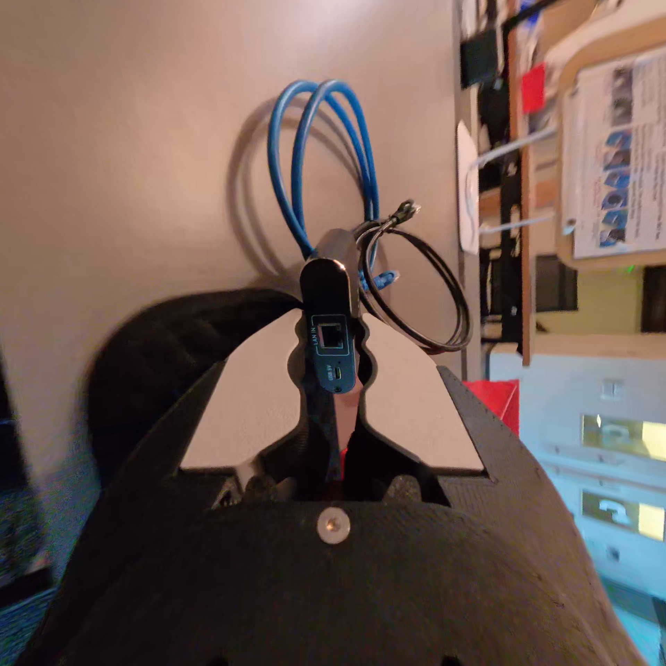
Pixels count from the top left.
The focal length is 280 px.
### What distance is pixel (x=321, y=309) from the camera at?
12.8 cm

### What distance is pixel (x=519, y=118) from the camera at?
149.5 cm

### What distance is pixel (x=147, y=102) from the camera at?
11.9 cm

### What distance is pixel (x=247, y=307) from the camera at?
14.0 cm

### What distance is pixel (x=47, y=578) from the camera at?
9.6 cm

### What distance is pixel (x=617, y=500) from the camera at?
372.2 cm

